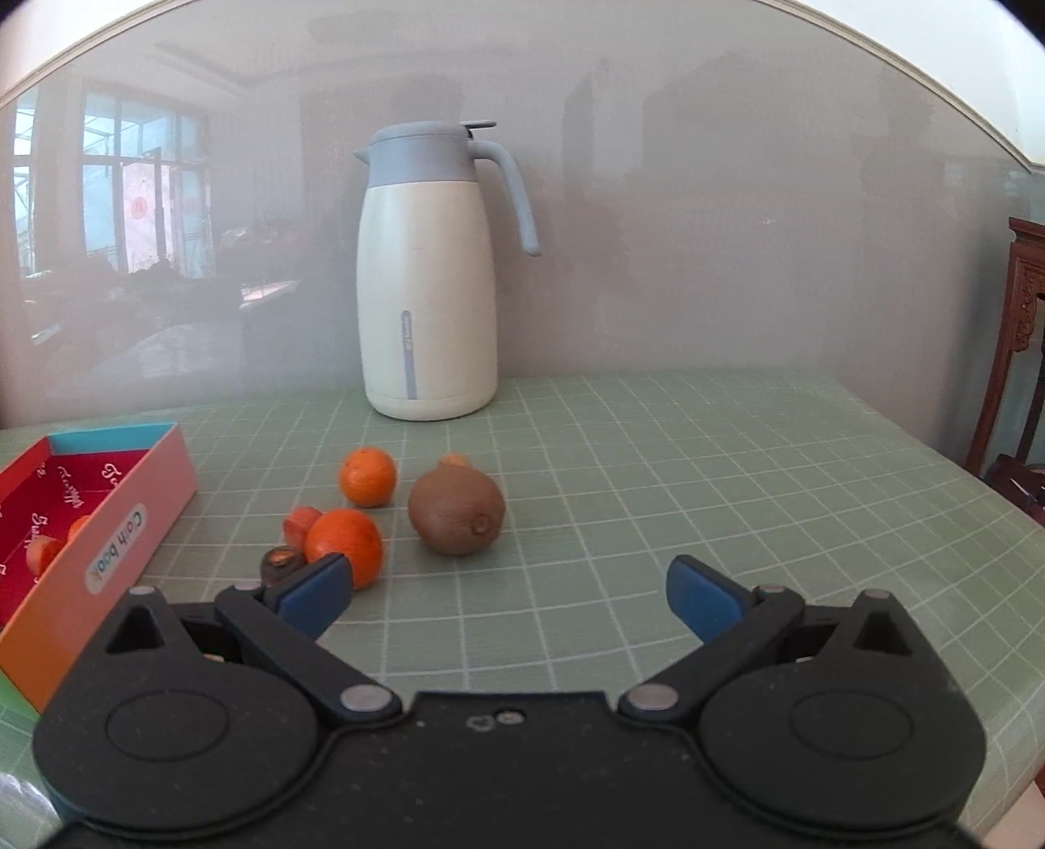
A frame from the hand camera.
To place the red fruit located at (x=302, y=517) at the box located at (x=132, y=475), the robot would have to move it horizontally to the left in the image.
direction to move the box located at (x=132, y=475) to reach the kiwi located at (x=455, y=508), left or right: right
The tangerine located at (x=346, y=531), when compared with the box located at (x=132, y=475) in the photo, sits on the right.
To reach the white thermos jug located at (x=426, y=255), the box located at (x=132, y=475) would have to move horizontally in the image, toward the right.
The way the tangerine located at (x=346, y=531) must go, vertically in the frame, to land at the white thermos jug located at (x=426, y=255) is up.
